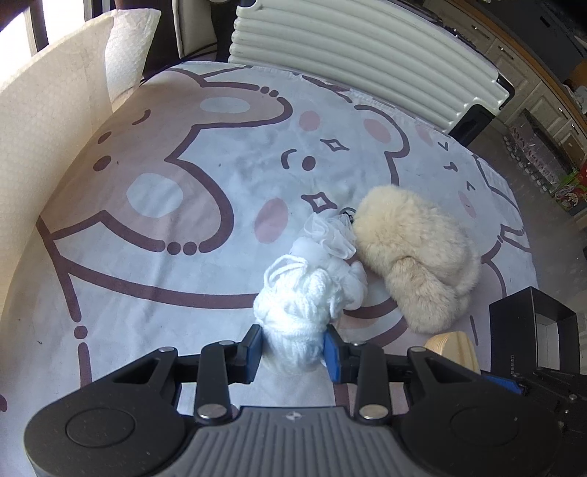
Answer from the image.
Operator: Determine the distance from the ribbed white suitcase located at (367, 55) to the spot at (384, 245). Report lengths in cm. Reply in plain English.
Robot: Somewhere around 33.0 centimetres.
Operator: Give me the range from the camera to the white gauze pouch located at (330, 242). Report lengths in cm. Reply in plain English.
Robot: The white gauze pouch located at (330, 242) sits about 21.0 centimetres away.
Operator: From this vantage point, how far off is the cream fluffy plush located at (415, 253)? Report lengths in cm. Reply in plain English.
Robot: Depth: 20.2 centimetres.
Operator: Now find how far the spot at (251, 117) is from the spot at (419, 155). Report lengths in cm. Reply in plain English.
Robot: I'd say 25.0 centimetres.
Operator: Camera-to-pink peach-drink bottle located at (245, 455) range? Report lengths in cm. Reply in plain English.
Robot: I can't tell, because I don't see any pink peach-drink bottle.
